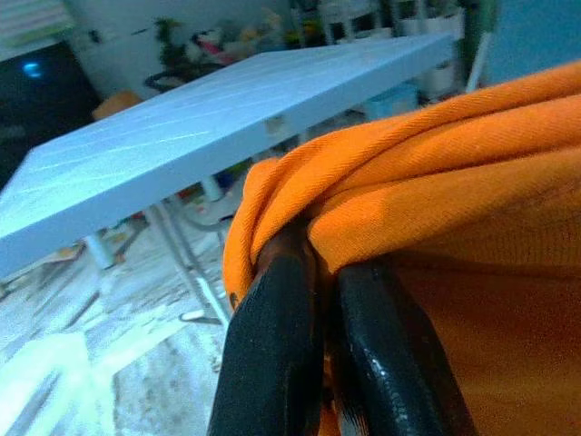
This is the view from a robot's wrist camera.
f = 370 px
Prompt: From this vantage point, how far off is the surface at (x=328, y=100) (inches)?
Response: The surface at (x=328, y=100) sits about 21.8 in away.

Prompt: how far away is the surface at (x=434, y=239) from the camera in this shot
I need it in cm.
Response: 7.9 cm.

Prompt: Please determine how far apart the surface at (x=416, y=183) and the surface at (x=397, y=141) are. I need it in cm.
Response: About 1.0 cm.

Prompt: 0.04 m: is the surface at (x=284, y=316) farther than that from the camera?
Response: Yes.

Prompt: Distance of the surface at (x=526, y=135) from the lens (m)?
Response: Roughly 0.063 m.

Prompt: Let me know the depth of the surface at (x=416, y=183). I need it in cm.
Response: Maybe 7.2 cm.

